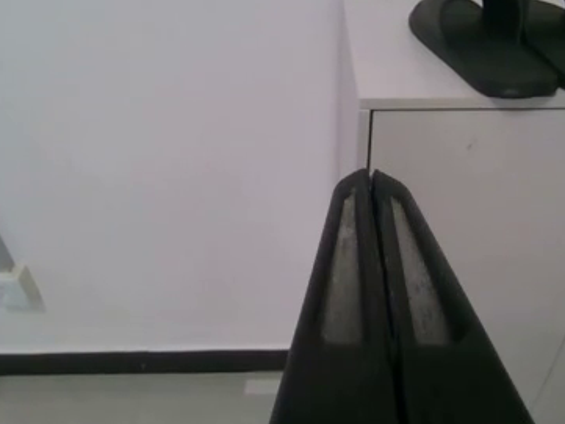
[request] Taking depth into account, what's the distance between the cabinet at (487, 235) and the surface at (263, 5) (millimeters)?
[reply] Roughly 345 mm.
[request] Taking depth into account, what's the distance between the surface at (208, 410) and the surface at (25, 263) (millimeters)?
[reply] Roughly 386 mm.
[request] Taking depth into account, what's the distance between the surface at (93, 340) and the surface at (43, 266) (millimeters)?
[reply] Roughly 178 mm.
